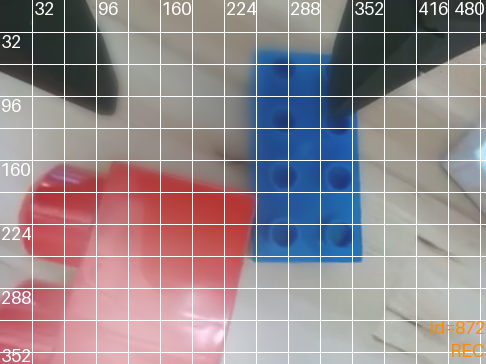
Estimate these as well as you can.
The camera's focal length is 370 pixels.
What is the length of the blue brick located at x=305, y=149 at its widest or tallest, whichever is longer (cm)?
Measured end to end, the blue brick located at x=305, y=149 is approximately 6.0 centimeters.
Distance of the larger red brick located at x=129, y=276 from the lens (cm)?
Relative to the camera, the larger red brick located at x=129, y=276 sits at a depth of 8.4 centimeters.
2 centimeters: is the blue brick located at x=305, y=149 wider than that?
yes
